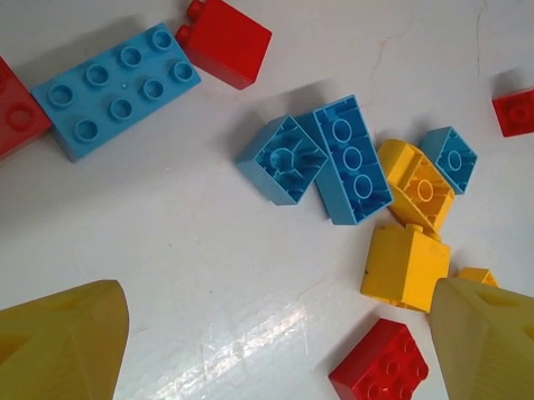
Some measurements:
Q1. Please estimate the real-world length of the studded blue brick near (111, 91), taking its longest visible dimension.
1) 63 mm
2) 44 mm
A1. 1

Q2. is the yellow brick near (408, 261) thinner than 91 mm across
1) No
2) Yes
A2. 2

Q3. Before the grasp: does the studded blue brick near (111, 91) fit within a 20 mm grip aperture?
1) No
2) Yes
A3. 1

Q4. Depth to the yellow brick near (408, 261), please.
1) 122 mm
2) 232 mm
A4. 2

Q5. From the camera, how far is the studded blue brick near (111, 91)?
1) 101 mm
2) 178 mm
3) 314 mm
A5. 2

